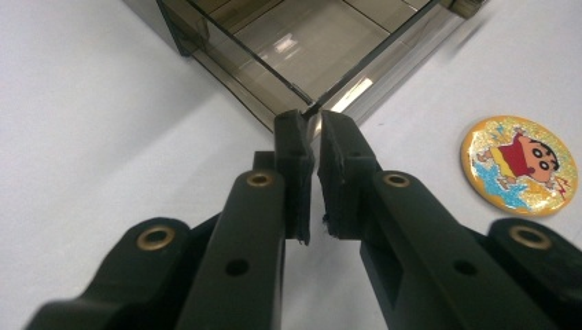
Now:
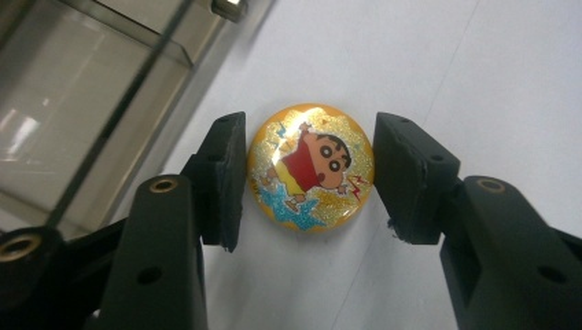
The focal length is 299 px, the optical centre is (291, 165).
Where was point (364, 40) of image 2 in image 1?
[569, 79]
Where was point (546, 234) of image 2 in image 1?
on the gripper
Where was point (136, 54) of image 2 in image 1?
[374, 40]
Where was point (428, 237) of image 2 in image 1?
on the gripper
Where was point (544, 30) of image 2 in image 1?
out of view
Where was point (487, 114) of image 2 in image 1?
out of view
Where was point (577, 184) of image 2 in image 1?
out of view
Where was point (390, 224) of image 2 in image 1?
on the gripper
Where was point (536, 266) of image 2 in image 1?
on the gripper
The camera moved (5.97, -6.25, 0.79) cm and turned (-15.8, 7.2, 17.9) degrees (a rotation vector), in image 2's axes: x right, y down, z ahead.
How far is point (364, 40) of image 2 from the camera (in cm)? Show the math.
Match in image 1: (569, 79)
Lens distortion: small
With the camera's turn undone = (569, 79) rotated by (15.8, -7.2, -17.9) degrees = (491, -90)
Parallax in y = -90 - 40 = -130 px
Pixels from centre = -90 - 165 = -255 px
Depth = (focal length * move down - pixels from centre * move ahead) / parallax = (299 * (-6.25) - (-255) * 0.79) / (-130) = (-1868.75 - (-201.45)) / (-130) = -1667.3 / (-130) = 12.8 cm
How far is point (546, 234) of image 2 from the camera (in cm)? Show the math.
Match in image 1: it moves with the camera, so can't triangulate
Depth ≈ 5.7 cm
